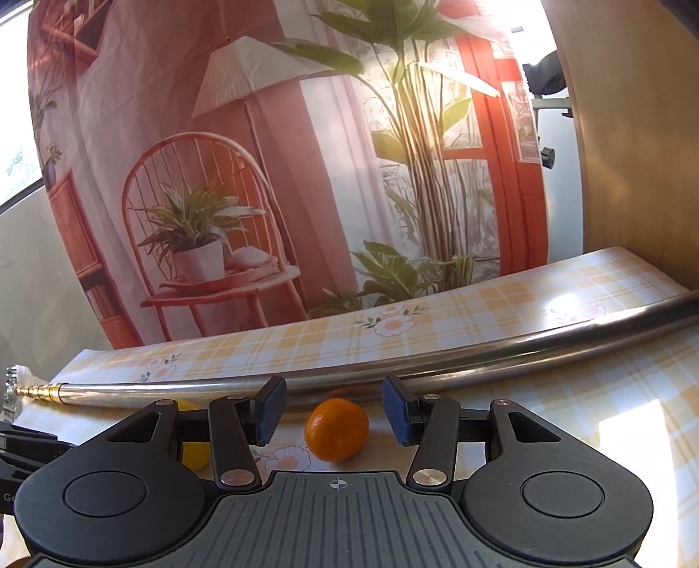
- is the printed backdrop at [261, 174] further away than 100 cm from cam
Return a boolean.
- False
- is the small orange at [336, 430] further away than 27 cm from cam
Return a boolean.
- False
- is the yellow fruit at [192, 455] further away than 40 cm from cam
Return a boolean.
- False
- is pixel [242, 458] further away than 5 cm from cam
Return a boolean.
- True
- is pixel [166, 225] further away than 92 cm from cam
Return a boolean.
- False
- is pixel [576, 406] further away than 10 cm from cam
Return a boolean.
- True
